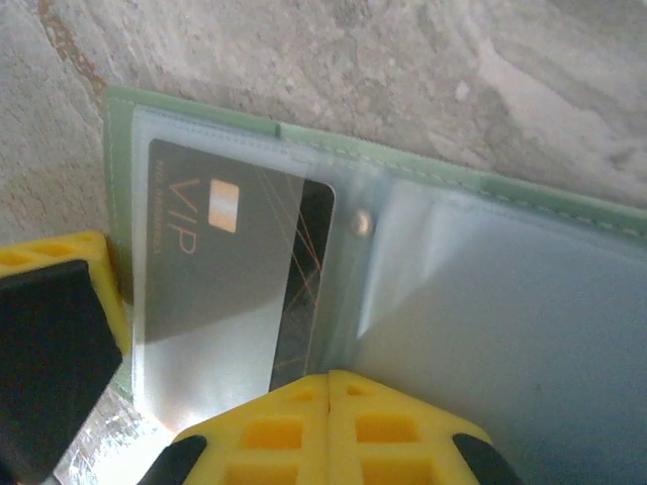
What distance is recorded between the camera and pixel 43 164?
0.474ft

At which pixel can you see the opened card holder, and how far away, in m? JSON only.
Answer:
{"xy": [119, 182], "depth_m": 0.124}

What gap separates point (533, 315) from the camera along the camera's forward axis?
7.1cm

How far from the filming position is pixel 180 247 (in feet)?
0.38

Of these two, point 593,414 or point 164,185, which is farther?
point 164,185

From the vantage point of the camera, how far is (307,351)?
0.10m

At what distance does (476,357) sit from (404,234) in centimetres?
2.8

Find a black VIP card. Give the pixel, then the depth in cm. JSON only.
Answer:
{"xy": [227, 273], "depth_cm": 10.8}

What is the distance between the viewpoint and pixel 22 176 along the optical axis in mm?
154

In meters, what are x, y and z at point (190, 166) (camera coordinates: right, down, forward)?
(-0.036, -0.021, 0.107)

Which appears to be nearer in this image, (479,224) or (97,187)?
(479,224)

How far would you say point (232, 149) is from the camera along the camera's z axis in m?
0.10

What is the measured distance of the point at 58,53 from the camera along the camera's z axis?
127 millimetres

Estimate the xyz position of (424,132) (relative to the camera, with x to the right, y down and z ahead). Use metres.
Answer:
(0.019, -0.021, 0.076)

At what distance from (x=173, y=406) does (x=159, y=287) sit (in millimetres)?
42

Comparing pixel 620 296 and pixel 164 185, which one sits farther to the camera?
pixel 164 185

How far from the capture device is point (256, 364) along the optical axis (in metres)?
0.11

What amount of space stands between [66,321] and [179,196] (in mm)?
43

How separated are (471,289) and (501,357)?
1.4 cm
